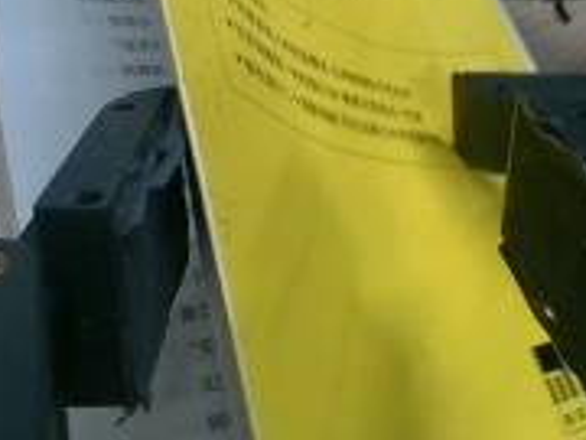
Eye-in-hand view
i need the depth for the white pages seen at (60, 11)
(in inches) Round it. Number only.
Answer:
6
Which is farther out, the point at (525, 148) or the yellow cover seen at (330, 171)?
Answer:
yellow cover seen at (330, 171)
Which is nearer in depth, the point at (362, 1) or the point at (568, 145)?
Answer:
point at (568, 145)
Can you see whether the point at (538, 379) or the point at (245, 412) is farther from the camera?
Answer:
point at (538, 379)
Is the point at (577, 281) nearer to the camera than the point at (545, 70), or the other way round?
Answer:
point at (577, 281)
